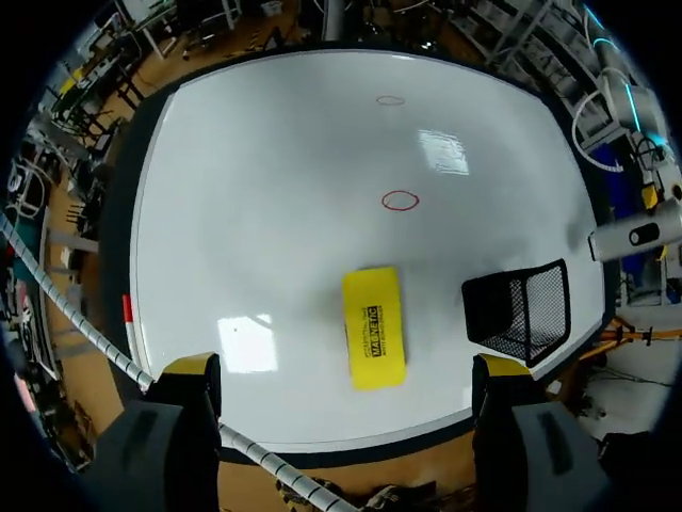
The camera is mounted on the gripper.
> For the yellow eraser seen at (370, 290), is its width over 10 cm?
no
